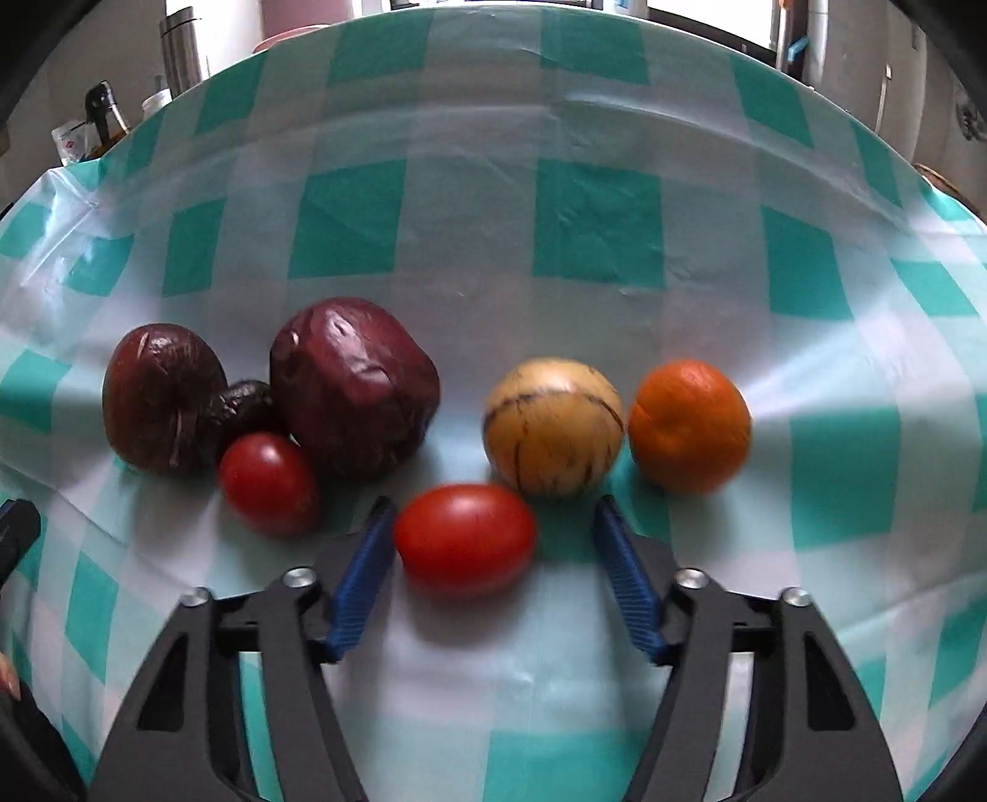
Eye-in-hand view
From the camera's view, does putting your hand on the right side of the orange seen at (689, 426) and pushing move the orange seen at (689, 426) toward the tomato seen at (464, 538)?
Yes.
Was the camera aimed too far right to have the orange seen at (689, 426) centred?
No.
